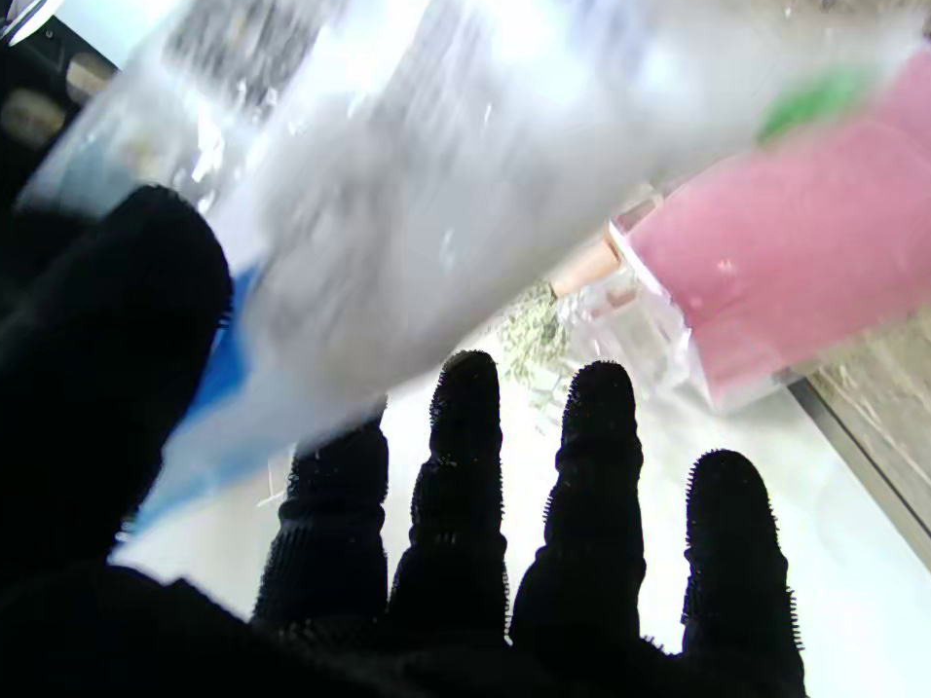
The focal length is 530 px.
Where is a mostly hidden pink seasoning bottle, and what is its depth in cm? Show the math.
Position in the image: (818, 230)
Edges: (809, 134), (909, 311)
Apparent span = √((909 - 809)² + (311 - 134)²) = 203 px
True span ≈ 6.2 cm
Distance = focal length × true span / apparent span = 530 × 6.2 / 203 = 16.2 cm
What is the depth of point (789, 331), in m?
0.162
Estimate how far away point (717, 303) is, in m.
0.156
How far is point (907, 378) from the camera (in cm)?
27.7
